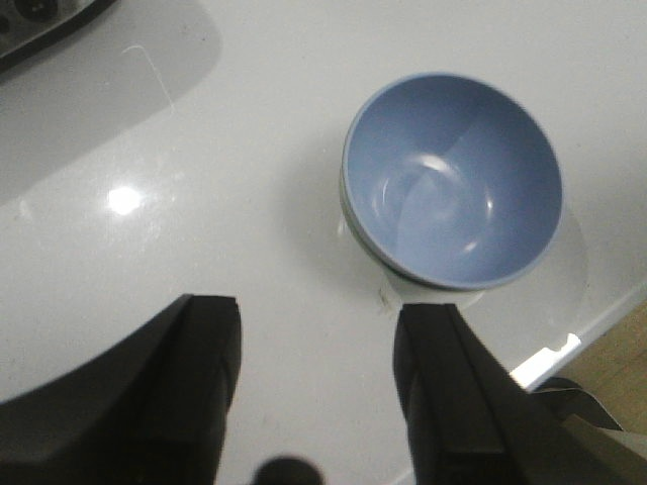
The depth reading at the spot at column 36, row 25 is 14.5 in.
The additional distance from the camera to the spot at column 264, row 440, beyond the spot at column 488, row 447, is 9.2 in.
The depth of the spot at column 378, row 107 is 11.9 in.
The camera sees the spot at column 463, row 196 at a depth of 13.3 in.
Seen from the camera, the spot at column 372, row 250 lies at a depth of 10.9 in.
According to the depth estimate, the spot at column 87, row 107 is 15.2 in from the camera.
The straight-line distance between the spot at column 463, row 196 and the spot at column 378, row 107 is 3.5 in.
